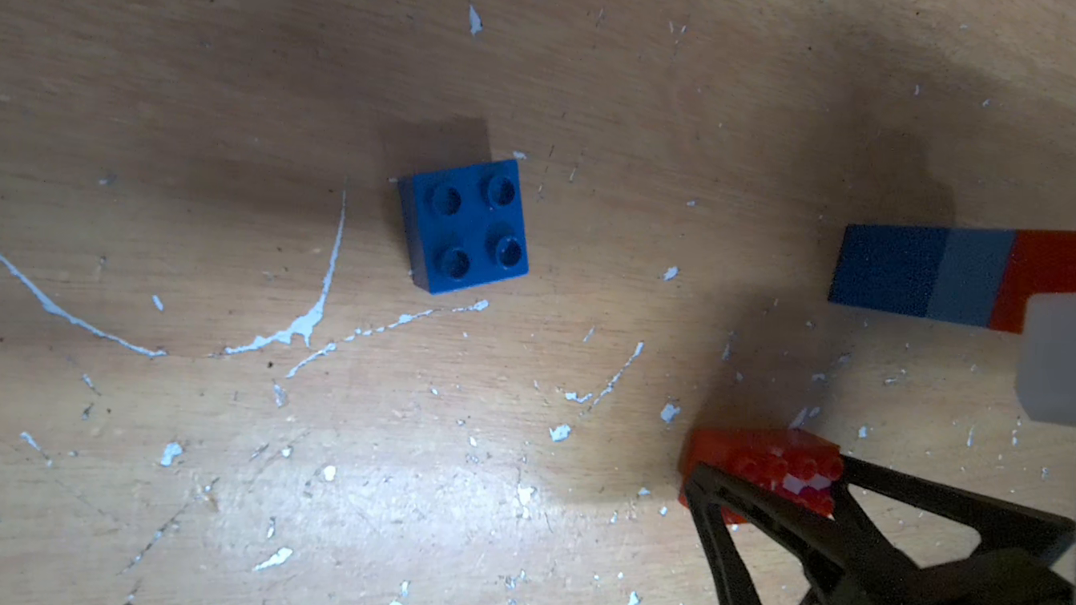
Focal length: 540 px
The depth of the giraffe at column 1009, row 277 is 17.7 centimeters.
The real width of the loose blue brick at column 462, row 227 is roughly 3.5 centimeters.
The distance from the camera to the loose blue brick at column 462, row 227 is 15.3 centimeters.
